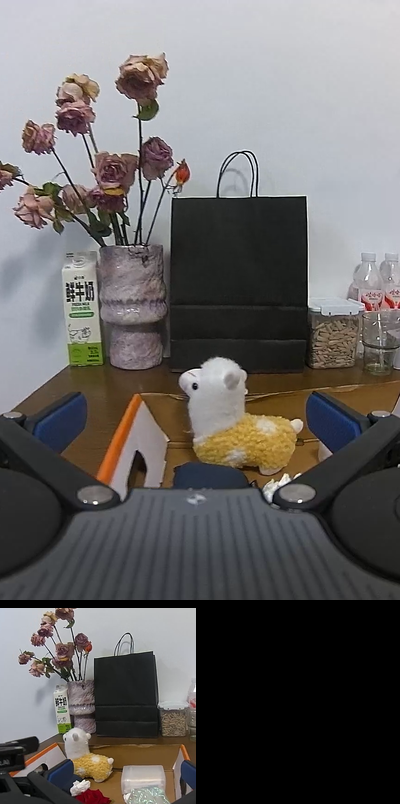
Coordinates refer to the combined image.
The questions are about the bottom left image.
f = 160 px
Could you tell me how far apart the spot at pixel [88, 710] and the crumpled tissue at [80, 787] really are in cm? 45.8 cm
Which of the iridescent bag at [147, 796] or the open cardboard box at [182, 752] is the shorter distance from the camera? The iridescent bag
The iridescent bag at [147, 796] is how far from the open cardboard box at [182, 752] in cm? 14.5 cm
Please tell me whether the crumpled tissue at [80, 787] or the spot at pixel [105, 788] is farther from the camera. The spot at pixel [105, 788]
